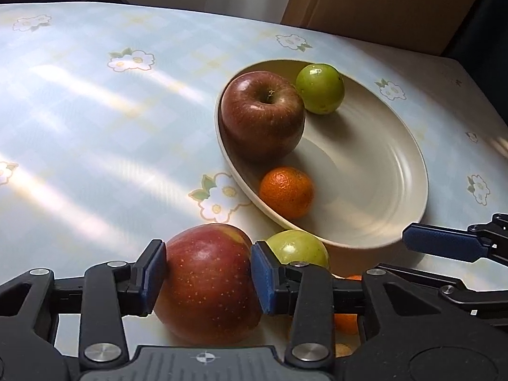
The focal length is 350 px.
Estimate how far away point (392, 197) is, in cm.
26.4
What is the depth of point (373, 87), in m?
0.367
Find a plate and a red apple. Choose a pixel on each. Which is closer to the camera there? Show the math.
Plate: at (360, 155), depth ≈ 28.7 cm
Red apple: at (261, 106), depth ≈ 22.1 cm
Compare the depths: 22.1 < 28.7
Closer: red apple
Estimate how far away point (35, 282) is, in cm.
8.3
